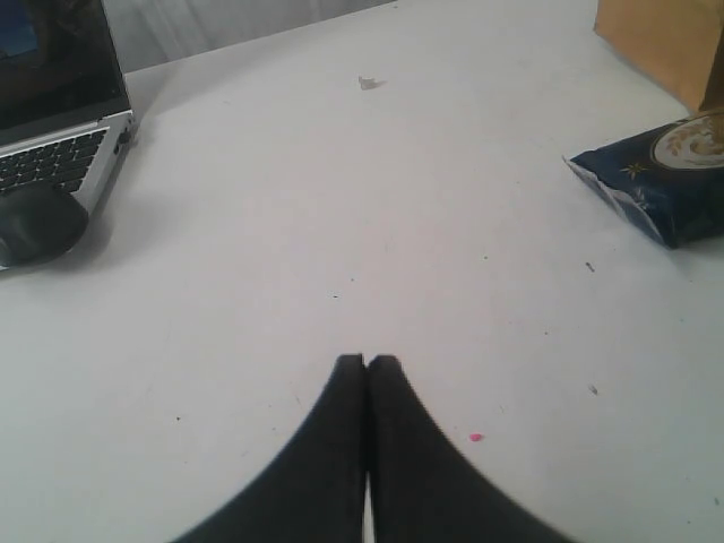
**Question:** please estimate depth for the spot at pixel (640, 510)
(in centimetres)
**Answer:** Approximately 19.8 cm

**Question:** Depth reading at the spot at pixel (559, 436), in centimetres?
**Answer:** Approximately 22.6 cm

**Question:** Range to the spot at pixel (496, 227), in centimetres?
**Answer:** Approximately 33.1 cm

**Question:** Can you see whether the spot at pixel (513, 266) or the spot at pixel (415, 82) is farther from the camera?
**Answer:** The spot at pixel (415, 82)

